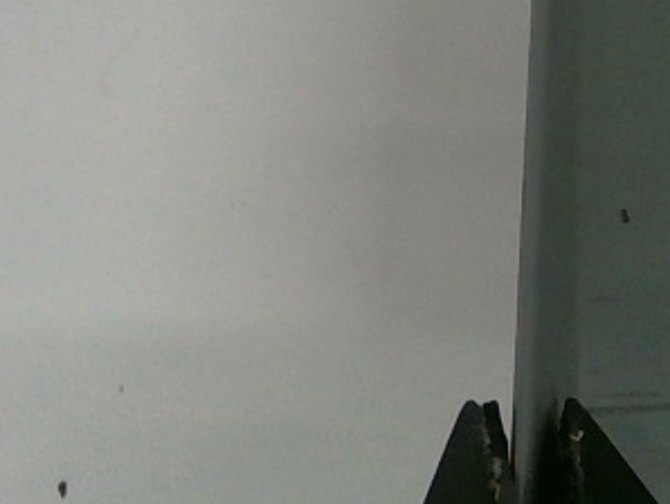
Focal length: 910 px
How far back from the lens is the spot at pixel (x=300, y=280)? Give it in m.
0.211
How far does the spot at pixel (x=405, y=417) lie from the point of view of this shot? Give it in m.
0.198
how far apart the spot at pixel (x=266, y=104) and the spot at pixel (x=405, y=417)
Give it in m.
0.084
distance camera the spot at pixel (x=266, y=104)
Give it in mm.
226
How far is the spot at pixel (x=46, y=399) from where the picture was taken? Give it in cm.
20.5
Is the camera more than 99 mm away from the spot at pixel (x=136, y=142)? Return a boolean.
true
